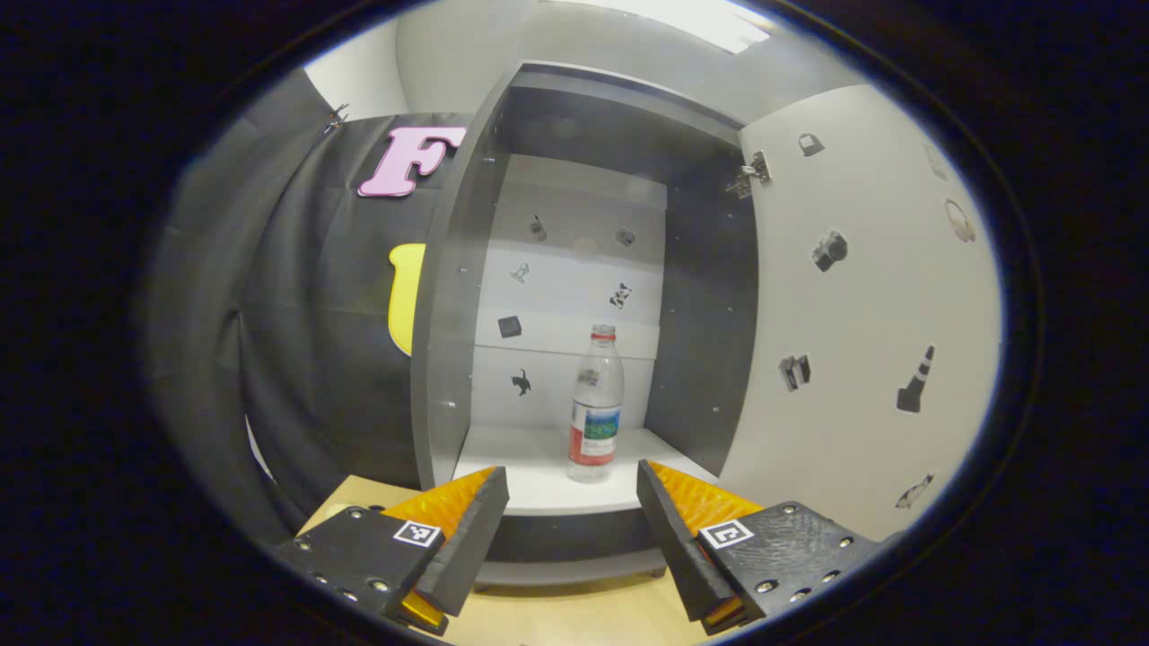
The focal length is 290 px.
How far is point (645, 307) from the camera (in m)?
0.614
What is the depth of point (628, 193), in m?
0.606
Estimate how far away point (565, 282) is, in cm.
57.1
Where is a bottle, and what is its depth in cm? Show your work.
Location: (596, 411)
Endpoints: (573, 400), (620, 407)
Size in pixels = √((620 − 573)² + (407 − 400)²) = 48 px
Real size ≈ 6.1 cm
Distance from the camera = focal length × real size ÷ size in pixels = 290 × 6.1 ÷ 48 = 36.9 cm
